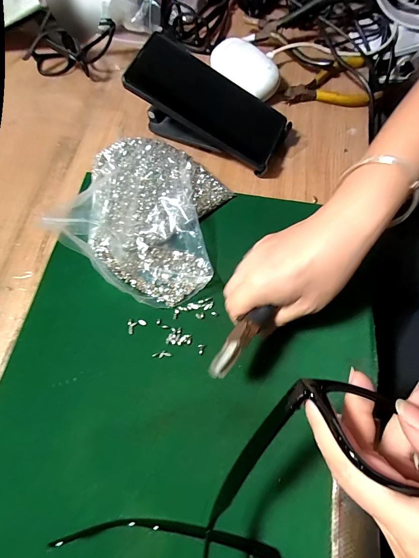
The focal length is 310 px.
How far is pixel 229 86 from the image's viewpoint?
34.0 cm

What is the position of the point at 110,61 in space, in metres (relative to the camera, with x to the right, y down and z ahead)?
(-0.135, -0.296, 0.432)

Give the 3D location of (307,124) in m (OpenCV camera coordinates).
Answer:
(0.116, -0.183, 0.373)

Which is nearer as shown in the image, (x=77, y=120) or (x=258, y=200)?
(x=258, y=200)

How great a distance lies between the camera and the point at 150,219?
1.010 ft

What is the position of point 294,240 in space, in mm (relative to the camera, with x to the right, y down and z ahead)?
(61, -28, 223)

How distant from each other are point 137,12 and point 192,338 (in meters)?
0.43

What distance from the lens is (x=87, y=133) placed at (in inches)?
15.20

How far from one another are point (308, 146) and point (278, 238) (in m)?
0.19

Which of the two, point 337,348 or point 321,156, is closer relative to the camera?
point 337,348

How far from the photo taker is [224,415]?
0.831 feet

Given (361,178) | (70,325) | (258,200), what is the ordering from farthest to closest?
1. (258,200)
2. (70,325)
3. (361,178)

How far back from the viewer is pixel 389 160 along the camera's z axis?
0.680ft

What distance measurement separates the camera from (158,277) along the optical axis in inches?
11.94

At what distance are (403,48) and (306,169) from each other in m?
0.24

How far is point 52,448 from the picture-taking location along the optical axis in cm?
25.1

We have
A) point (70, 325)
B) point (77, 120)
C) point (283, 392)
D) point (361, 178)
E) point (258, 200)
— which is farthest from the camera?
point (77, 120)

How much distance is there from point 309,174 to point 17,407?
1.182 ft

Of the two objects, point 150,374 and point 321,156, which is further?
point 321,156

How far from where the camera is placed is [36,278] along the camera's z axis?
1.024ft

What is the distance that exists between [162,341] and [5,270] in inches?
7.02

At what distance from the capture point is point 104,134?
383mm

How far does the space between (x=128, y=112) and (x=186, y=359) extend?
31.3 cm
